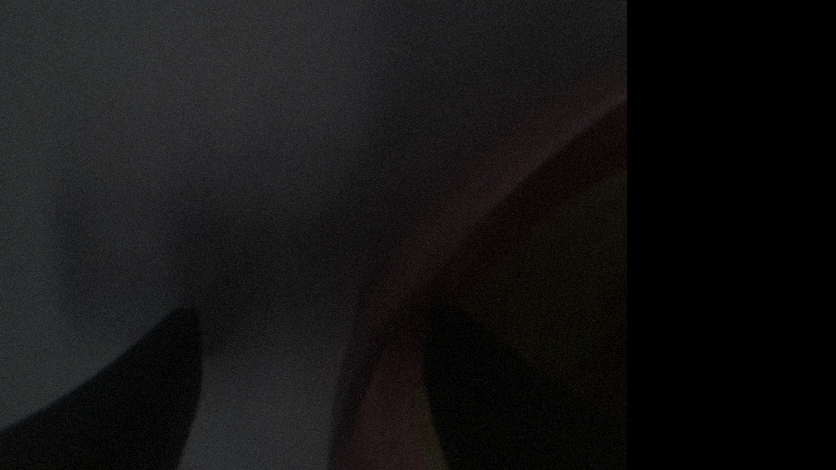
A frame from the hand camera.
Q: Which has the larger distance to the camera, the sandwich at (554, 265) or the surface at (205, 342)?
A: The surface at (205, 342)
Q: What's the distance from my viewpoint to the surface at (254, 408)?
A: Around 14.2 centimeters
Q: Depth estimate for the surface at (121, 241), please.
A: Around 12.0 centimeters
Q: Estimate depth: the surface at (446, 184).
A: Around 12.2 centimeters
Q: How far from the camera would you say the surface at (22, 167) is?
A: Around 11.1 centimeters
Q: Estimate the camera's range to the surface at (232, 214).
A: Around 12.0 centimeters
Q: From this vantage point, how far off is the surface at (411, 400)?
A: Around 12.7 centimeters
